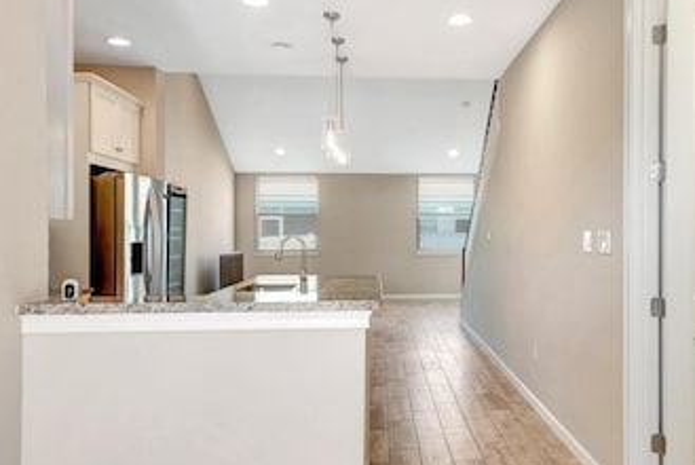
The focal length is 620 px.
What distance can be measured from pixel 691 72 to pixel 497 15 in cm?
162

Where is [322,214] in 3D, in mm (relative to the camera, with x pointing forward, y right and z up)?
(10728, -371, 295)

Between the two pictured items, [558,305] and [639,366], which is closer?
[639,366]

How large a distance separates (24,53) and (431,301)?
9.24m

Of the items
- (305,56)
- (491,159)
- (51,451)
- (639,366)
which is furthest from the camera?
(491,159)

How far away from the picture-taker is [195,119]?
25.0 feet

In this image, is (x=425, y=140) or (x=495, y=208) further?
(x=425, y=140)

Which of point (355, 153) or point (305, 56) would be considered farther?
point (355, 153)

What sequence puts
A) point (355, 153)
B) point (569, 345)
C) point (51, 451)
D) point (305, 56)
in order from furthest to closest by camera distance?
point (355, 153), point (305, 56), point (569, 345), point (51, 451)

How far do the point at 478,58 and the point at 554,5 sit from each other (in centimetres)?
126

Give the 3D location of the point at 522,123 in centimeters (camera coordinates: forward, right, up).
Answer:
(471, 138, 84)

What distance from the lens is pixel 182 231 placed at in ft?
20.2

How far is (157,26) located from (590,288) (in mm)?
3274

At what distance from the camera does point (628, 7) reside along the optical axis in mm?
2606

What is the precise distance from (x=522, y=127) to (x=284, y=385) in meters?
3.54

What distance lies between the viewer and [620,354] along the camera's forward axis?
271 cm

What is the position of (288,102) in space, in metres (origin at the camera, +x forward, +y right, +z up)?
(8.22, -0.71, 1.67)

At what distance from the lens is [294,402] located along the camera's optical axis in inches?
70.4

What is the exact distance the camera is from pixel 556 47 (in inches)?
147

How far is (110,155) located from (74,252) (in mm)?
1370

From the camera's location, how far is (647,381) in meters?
2.56

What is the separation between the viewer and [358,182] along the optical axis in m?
10.7

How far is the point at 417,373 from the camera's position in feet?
17.9
